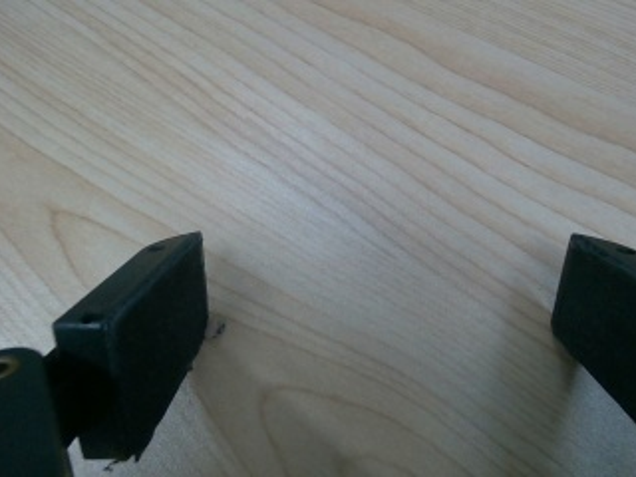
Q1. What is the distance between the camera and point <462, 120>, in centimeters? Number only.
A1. 12.9

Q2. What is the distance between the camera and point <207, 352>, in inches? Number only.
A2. 4.0

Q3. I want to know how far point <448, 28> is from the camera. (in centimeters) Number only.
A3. 14.7

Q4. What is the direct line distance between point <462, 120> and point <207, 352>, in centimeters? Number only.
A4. 9.7

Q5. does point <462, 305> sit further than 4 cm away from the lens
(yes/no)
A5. Yes.

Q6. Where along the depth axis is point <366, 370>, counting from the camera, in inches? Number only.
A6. 3.8

